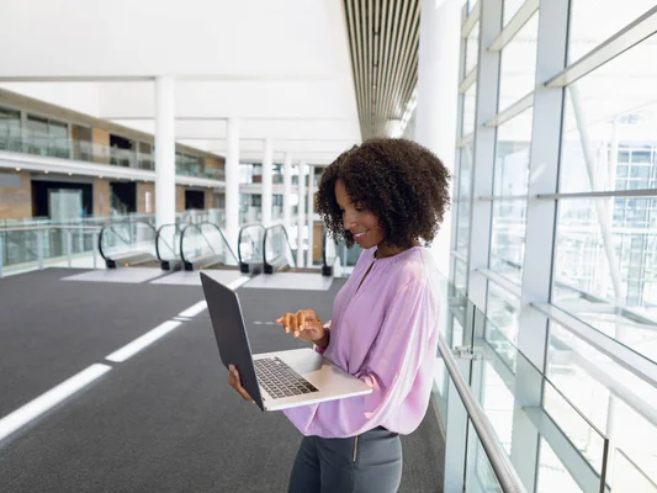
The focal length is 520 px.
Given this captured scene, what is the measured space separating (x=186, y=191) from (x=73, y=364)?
32.7 m

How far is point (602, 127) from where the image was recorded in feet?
31.9

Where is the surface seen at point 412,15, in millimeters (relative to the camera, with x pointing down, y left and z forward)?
(-4108, -1489, 9196)

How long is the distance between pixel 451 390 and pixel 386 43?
32.0ft

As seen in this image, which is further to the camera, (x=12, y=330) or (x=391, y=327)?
(x=12, y=330)

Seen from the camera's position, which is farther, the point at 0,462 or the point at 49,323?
the point at 49,323

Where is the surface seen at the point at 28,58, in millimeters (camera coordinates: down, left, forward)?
(-4503, 7175, 12249)

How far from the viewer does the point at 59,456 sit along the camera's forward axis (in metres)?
3.02

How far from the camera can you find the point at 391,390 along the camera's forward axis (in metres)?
1.24

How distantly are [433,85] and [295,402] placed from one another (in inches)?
258

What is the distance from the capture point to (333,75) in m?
12.8

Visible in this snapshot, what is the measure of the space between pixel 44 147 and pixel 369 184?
19816 millimetres

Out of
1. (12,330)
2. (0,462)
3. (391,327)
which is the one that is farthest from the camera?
(12,330)

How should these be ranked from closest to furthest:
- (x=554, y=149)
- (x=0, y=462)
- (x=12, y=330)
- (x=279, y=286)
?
1. (x=0, y=462)
2. (x=554, y=149)
3. (x=12, y=330)
4. (x=279, y=286)

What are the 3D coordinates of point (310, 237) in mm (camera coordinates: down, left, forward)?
(-695, 1394, 38795)

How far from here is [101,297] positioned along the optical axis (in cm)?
767

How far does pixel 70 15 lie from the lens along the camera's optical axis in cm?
1164

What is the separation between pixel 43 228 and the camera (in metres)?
10.9

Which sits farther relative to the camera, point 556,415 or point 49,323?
point 49,323

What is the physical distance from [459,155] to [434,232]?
9.49 meters

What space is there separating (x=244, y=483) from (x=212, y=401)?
1204 millimetres

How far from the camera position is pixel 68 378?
167 inches

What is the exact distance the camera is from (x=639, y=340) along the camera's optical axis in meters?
9.21
